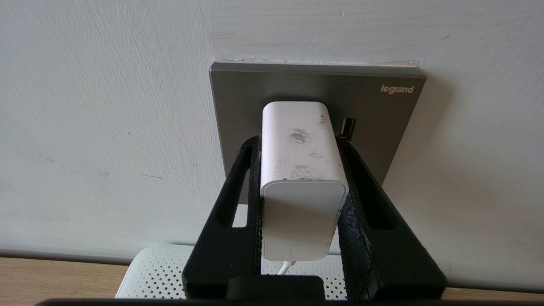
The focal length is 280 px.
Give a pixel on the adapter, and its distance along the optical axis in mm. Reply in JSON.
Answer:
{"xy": [302, 169], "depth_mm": 91}

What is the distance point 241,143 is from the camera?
13.0 centimetres

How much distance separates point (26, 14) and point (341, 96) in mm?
128

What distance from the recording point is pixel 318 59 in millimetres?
109

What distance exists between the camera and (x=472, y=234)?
18.5cm

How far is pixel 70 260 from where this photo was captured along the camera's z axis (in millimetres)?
257

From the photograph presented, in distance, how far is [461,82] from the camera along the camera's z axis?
0.364 feet

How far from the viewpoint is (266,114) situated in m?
0.11

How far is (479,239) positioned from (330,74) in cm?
17.2

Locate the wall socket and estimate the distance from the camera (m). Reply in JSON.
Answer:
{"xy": [382, 123], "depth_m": 0.118}

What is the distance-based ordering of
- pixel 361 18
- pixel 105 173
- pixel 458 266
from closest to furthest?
pixel 361 18, pixel 105 173, pixel 458 266

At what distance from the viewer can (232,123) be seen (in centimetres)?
12.2

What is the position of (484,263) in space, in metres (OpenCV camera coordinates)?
(0.163, 0.082, 0.210)

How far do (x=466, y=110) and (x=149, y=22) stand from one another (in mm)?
136

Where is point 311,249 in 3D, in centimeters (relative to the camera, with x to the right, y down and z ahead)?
(1.6, 4.0, 11.9)

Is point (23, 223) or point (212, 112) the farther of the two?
point (23, 223)

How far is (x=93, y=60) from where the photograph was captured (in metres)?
0.12

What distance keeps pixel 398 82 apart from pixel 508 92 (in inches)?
1.95

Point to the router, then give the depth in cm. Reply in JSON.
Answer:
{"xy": [157, 272], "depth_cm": 20.5}

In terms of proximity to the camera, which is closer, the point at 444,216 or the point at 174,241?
the point at 444,216
